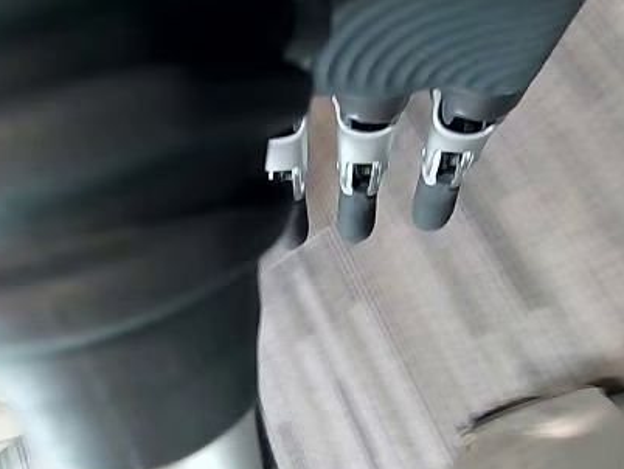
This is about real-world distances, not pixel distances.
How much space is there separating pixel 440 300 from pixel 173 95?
0.60 metres

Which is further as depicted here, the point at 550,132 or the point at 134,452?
the point at 550,132

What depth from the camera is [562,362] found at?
1.726 feet

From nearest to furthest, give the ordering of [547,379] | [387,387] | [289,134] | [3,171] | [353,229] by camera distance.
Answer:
1. [3,171]
2. [289,134]
3. [353,229]
4. [547,379]
5. [387,387]

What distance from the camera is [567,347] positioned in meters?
0.53

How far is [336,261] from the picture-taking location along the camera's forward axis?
0.71 metres

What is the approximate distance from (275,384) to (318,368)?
0.09 m

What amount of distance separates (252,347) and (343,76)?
4.9 centimetres

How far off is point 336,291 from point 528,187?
29.6 cm

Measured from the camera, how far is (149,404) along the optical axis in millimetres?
60

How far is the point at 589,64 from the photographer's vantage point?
0.56 meters

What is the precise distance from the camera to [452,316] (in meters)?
0.60

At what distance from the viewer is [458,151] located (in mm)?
161

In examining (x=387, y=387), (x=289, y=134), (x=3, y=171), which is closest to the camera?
(x=3, y=171)

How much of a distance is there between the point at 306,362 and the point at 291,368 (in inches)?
1.23

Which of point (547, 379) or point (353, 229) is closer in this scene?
point (353, 229)

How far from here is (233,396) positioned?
67mm

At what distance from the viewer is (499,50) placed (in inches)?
3.49

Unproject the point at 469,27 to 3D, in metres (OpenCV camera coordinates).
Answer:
(0.026, -0.034, 0.082)

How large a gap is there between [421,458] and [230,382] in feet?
2.03

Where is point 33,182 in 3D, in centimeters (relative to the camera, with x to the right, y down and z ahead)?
(-2.8, -0.5, 4.8)

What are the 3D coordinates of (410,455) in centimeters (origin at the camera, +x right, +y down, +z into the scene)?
(13.3, 29.9, 60.7)
